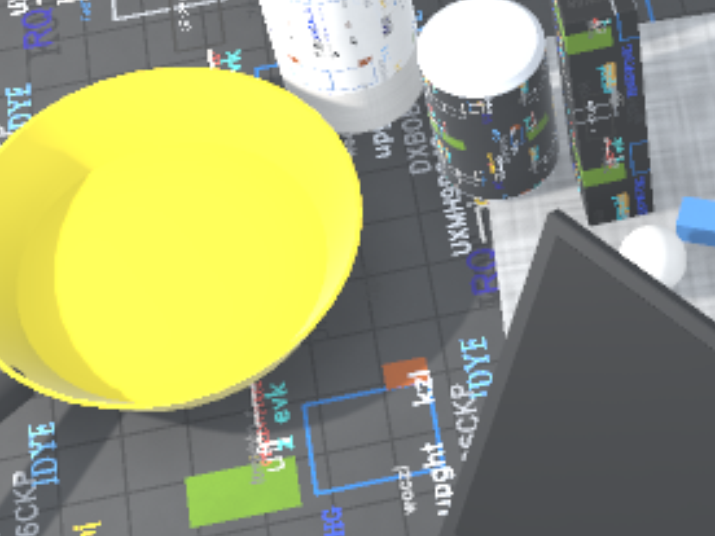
1. Range to the point at <265, 223> in m? Use a full sentence.
The z-distance from the camera to the point at <265, 223> is 1.41m.
2. What's the camera's distance to the pan located at <128, 265> in m? Use a full sentence.
Looking through the camera, the pan located at <128, 265> is about 1.41m away.
3. What is the distance between the camera and the point at <190, 379> in m? Use a full sentence.
Looking through the camera, the point at <190, 379> is about 1.35m away.
